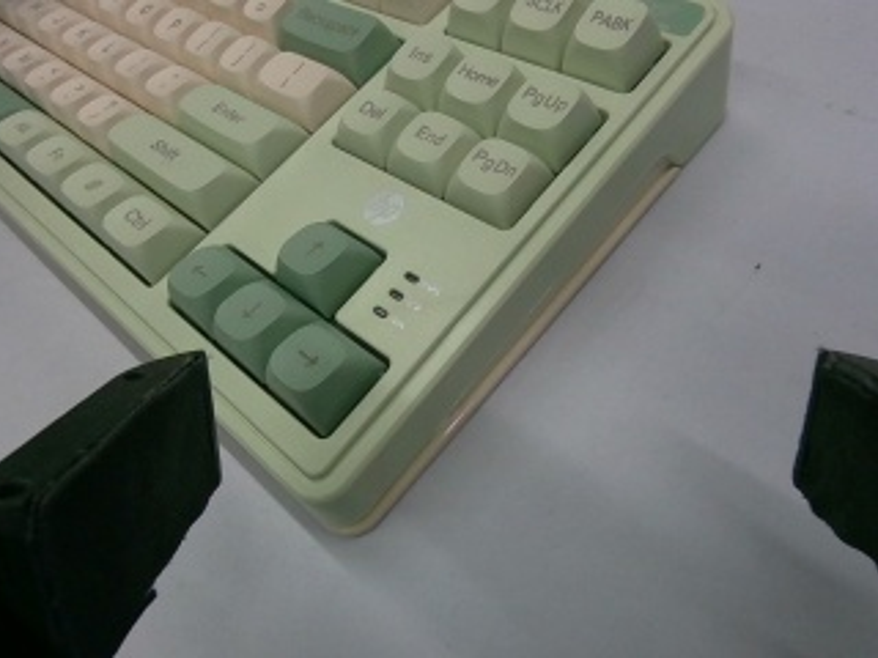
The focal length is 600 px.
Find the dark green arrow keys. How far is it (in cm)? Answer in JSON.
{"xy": [267, 322], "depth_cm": 12.0}
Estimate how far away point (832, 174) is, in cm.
15.0
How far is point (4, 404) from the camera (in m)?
0.159
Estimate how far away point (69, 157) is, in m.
0.166
